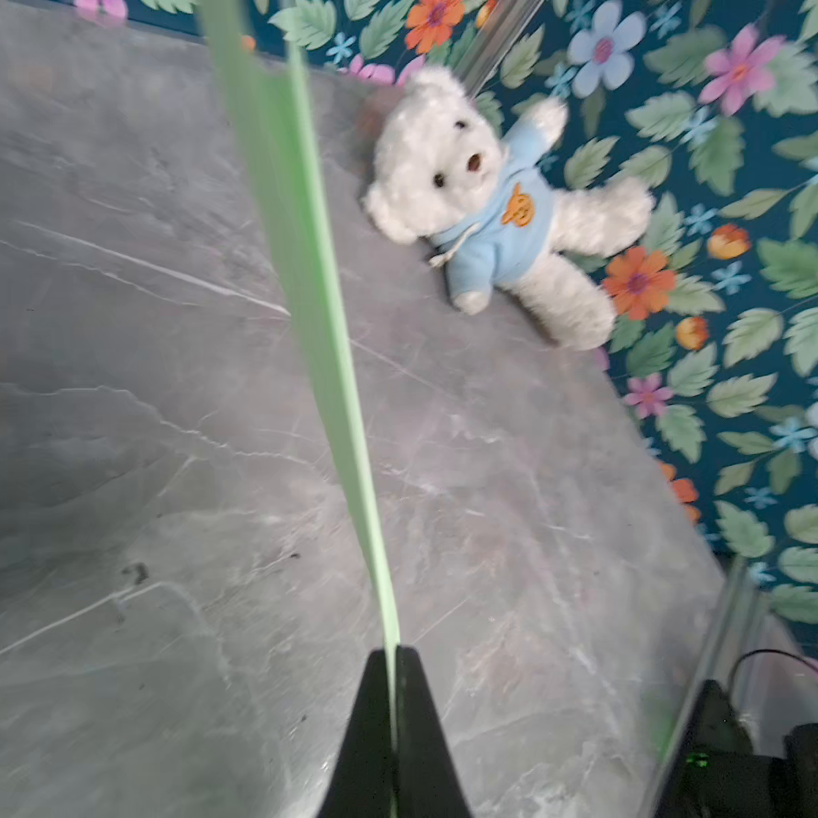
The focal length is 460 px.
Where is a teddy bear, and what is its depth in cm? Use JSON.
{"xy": [460, 189], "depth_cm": 42.1}
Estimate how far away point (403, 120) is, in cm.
42.1
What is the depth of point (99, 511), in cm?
23.9
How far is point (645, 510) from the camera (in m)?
0.538
